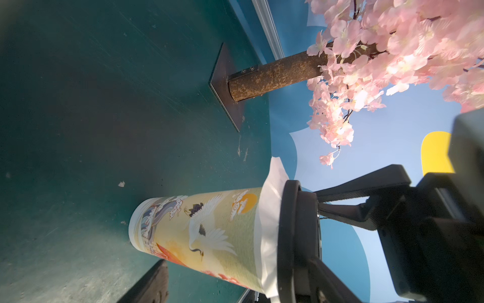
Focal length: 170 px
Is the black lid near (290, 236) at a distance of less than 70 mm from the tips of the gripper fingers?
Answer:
Yes.
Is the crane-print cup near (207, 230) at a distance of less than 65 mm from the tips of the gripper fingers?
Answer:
Yes.
